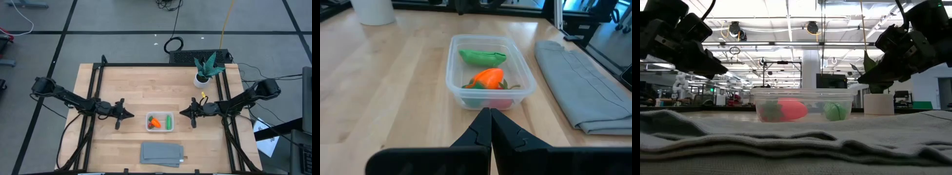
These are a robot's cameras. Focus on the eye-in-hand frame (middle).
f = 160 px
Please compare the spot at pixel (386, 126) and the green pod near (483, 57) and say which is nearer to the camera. The spot at pixel (386, 126)
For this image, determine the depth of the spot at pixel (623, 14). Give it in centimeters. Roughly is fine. Approximately 63 cm
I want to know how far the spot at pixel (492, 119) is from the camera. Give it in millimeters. Approximately 88 mm
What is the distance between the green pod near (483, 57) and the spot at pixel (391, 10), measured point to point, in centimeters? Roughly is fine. Approximately 35 cm
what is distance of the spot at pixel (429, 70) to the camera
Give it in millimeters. Approximately 303 mm
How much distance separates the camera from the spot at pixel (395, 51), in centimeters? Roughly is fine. Approximately 34 cm
